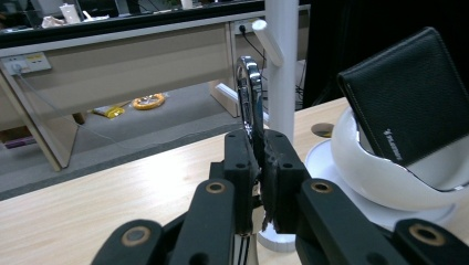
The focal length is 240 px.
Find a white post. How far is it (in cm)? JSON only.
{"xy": [282, 106], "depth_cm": 17.4}
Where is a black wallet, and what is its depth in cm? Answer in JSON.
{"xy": [403, 87], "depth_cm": 22.9}
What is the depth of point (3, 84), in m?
1.181
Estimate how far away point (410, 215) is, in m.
0.252
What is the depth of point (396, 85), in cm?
22.9
